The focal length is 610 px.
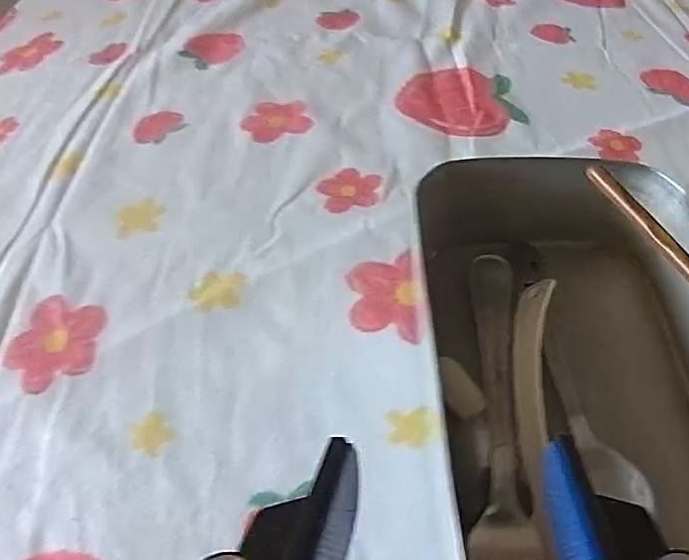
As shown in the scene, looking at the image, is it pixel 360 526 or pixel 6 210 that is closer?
pixel 360 526

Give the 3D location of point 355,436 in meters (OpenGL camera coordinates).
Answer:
(0.003, -0.061, -0.232)

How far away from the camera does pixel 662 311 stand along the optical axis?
0.845ft

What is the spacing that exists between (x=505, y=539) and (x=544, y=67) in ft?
1.09

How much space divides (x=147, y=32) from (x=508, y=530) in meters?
0.46

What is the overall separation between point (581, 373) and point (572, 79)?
241 millimetres

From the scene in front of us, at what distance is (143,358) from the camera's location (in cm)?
26.1

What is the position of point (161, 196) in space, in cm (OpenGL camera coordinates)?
(-10.3, 4.6, -32.9)

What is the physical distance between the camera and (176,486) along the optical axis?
223mm

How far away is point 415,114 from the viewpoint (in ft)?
1.19

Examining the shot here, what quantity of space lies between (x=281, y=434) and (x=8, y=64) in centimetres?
43.8

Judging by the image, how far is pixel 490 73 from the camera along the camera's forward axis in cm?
39.4

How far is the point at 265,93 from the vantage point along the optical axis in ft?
1.27

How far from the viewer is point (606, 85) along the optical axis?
38.4 centimetres

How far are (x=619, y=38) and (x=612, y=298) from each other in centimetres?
28.4

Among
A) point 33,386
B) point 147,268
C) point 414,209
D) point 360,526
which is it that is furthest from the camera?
point 147,268

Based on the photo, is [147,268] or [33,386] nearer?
[33,386]

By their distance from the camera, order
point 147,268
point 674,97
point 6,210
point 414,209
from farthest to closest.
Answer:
point 674,97
point 6,210
point 147,268
point 414,209

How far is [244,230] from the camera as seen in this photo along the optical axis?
30.7 centimetres

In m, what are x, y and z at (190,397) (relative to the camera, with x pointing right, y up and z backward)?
(-0.066, -0.048, -0.248)

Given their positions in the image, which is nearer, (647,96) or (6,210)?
(6,210)

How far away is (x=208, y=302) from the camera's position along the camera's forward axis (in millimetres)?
279

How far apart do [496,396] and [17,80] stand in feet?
1.48
